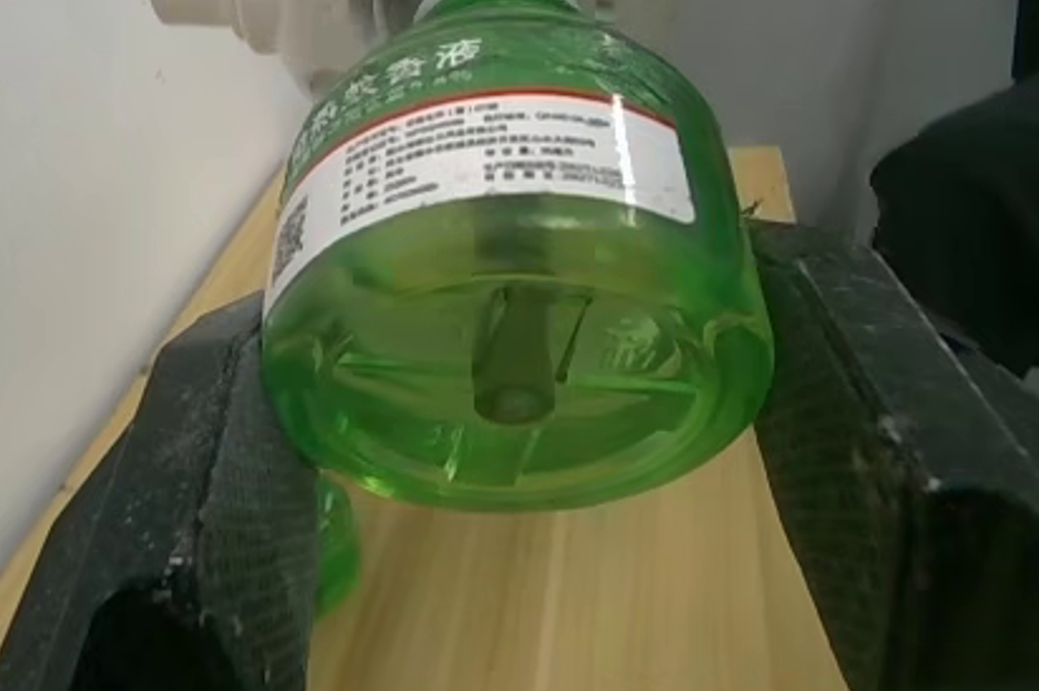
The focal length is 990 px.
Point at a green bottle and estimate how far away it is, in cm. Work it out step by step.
Location: (515, 303)
Edge pixels: (278, 238), (745, 238)
Size in the image = 745 - 278 = 467 px
True size ≈ 3.9 cm
Distance from the camera = focal length * true size / size in the image = 990 * 3.9 / 467 = 8.3 cm
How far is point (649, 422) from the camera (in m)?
0.09
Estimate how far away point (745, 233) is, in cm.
8.5
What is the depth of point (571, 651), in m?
0.27
